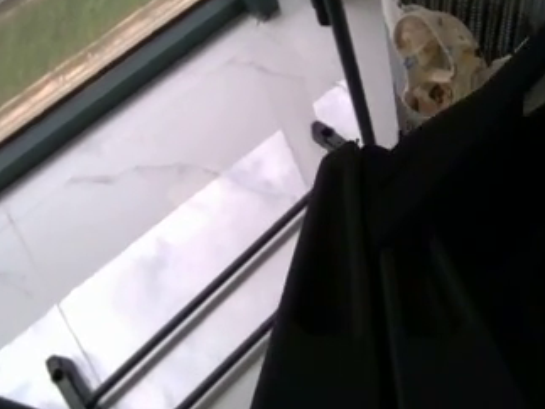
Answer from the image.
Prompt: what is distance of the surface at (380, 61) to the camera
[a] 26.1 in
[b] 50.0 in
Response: b

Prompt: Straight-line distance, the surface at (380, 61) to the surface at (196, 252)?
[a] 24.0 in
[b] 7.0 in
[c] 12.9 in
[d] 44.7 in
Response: a

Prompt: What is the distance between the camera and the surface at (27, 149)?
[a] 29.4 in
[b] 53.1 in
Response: b

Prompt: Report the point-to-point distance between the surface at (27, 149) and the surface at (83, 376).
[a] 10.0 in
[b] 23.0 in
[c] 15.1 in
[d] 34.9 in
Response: b

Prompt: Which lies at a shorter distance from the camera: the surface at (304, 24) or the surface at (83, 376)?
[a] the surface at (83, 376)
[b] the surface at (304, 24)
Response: a

